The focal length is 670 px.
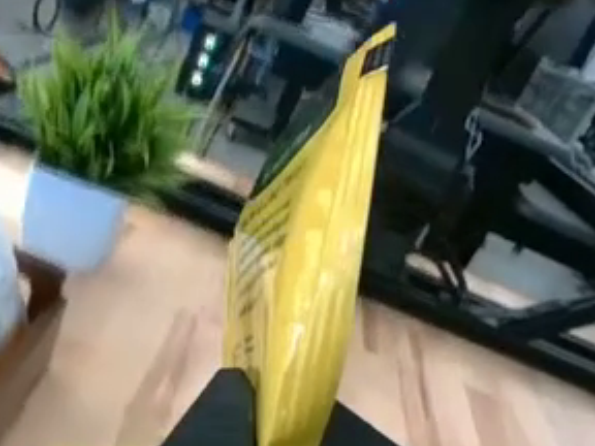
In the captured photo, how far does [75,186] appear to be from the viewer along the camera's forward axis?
41.1 centimetres

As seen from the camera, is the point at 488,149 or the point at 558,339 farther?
the point at 488,149

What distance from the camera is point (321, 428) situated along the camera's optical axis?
0.08 metres

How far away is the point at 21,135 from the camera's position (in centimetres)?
57.7

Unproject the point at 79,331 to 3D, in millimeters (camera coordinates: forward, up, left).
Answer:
(392, -66, 133)

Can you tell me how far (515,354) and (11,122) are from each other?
1.647ft

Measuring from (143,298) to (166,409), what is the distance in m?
0.11

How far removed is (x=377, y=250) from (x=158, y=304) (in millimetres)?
237

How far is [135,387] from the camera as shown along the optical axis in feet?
1.21

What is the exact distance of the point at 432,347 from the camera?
0.58m

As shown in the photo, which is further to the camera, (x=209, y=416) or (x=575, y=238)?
(x=575, y=238)

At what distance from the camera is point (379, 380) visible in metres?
0.49

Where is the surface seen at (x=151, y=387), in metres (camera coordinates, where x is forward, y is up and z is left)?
(0.375, -0.095, 0.085)

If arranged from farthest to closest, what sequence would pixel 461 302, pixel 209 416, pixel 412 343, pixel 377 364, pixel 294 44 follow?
pixel 294 44 → pixel 461 302 → pixel 412 343 → pixel 377 364 → pixel 209 416

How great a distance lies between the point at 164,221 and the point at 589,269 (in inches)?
24.62

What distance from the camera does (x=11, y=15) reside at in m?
4.00

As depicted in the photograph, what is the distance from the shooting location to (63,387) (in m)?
0.34

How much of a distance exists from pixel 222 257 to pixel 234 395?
1.563ft

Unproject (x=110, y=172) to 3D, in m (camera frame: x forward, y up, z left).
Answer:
(0.409, 0.031, 0.116)

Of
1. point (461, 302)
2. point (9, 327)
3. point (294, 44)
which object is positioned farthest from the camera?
point (294, 44)

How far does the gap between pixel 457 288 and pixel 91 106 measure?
1.273 ft

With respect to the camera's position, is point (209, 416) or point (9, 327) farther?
point (9, 327)

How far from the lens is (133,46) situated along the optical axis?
1.361 ft
